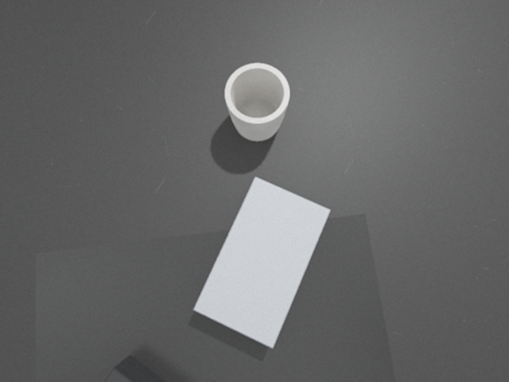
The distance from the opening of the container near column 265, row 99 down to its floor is 41 millimetres.
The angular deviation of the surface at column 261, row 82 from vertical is 3 deg.
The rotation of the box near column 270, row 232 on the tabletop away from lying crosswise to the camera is 66 deg.
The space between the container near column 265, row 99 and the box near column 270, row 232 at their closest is 33 millimetres.
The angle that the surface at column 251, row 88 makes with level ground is 85 deg.
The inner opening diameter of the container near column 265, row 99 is 37 millimetres.
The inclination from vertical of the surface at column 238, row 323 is 90 deg.
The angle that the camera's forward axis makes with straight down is 10 deg.
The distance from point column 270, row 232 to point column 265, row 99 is 111 millimetres.
